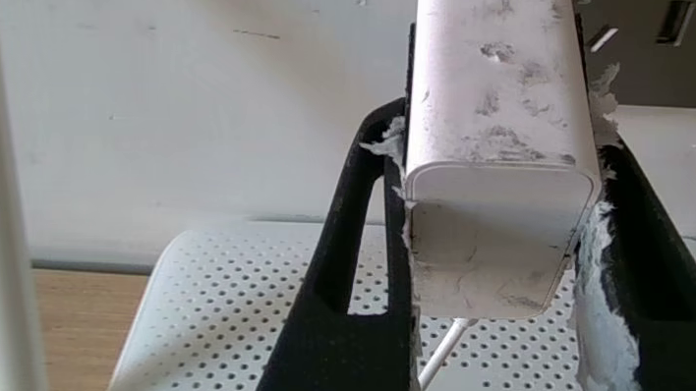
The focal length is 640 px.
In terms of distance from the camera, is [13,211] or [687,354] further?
[13,211]

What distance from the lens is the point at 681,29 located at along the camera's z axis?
15.2 cm

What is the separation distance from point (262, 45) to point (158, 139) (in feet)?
0.184

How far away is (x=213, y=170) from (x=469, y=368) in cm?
10.9

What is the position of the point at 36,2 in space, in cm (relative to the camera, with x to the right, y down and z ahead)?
(-8.7, -5.5, 18.7)

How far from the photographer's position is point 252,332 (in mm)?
208

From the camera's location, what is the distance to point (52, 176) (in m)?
0.242

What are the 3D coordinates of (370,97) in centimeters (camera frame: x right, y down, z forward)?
(0.7, -3.0, 19.4)

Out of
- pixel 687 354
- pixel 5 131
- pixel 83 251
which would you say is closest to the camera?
pixel 687 354

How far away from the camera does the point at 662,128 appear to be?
0.610 feet

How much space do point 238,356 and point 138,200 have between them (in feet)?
0.246

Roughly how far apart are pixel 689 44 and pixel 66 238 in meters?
0.234

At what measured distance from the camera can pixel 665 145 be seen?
191 mm

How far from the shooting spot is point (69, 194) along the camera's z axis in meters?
0.247

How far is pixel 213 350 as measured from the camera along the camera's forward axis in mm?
205

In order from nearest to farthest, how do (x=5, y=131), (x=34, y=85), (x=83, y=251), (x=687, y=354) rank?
(x=687, y=354) → (x=5, y=131) → (x=34, y=85) → (x=83, y=251)

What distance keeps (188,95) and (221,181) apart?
0.123 ft

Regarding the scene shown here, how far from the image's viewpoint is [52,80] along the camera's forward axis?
20.8 centimetres

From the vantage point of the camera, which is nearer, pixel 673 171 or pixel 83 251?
pixel 673 171

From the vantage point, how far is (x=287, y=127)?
8.19 inches

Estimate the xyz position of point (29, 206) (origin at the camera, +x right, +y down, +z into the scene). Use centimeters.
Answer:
(-11.8, 0.3, 25.5)

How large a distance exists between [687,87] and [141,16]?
155 millimetres

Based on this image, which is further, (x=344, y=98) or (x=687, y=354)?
(x=344, y=98)
